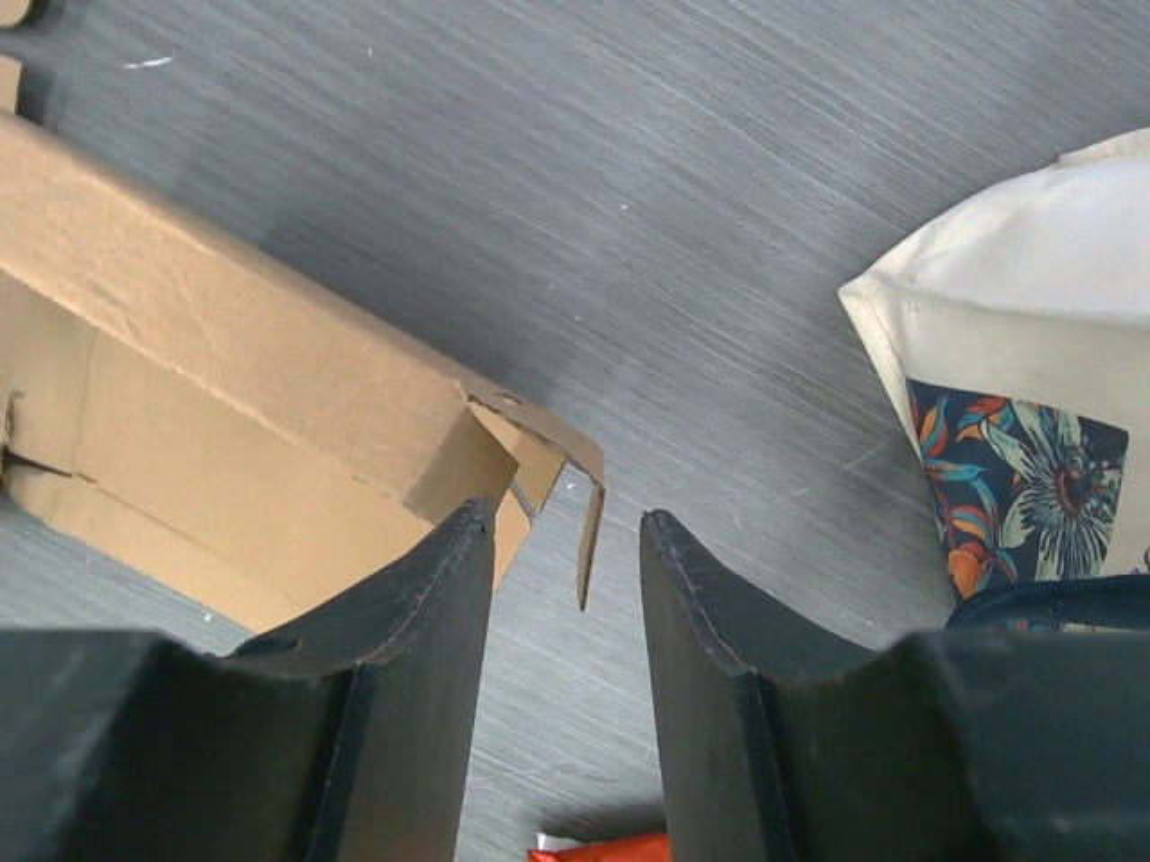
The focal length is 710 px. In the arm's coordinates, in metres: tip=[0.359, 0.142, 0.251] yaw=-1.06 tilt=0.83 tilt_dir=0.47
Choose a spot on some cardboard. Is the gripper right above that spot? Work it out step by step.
Cardboard: at (218, 422)
Where the gripper would land: (549, 441)
Gap right in the picture ≈ -0.175 m
Gap up in the picture ≈ 0.009 m
Picture right, in the arm's axes = (cos(yaw), sin(yaw)) = (cos(-1.06), sin(-1.06)) = (0.489, -0.872)
Picture up, in the arm's axes = (-sin(yaw), cos(yaw)) = (0.872, 0.489)
Move = gap right * picture right + gap up * picture up = -0.175 * (0.489, -0.872) + 0.009 * (0.872, 0.489) = (-0.078, 0.157) m
New position = tip + move = (0.359, 0.142) + (-0.078, 0.157) = (0.281, 0.299) m
Length of the move = sqrt((-0.078)^2 + 0.157^2) = 0.175 m
Lined up (within 0.02 m)? 0.175 >= 0.02, so no
